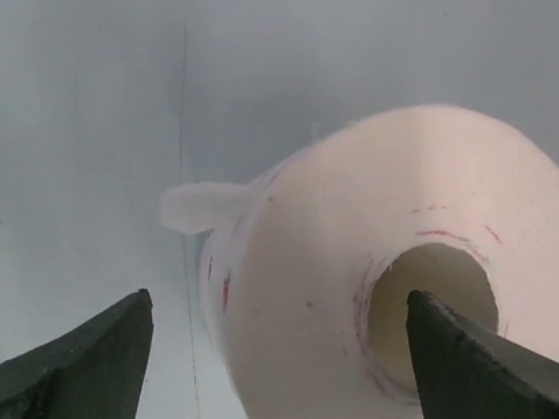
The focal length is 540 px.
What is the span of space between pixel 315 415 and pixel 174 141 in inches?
5.62

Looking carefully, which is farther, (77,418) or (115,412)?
(115,412)

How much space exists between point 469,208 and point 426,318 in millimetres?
32

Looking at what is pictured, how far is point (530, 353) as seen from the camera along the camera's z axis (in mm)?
96

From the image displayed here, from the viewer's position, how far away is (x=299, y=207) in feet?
0.421

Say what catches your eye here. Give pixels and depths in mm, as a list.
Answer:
- speckled roll (307, 316): 128 mm

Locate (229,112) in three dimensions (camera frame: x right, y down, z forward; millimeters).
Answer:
(-22, -42, 239)

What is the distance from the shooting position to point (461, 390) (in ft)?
0.337

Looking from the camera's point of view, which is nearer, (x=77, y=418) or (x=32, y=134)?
(x=77, y=418)

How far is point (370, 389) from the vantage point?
0.431ft

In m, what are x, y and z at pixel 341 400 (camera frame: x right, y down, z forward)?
(0.015, 0.047, 0.129)

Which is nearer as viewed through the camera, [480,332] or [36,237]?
[480,332]

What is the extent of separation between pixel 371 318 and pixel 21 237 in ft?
0.505

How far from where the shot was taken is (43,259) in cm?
21.9

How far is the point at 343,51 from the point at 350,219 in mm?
144

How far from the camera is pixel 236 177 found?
0.239 metres

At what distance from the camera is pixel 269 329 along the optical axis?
0.126 m

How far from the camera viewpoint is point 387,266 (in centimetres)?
13.4
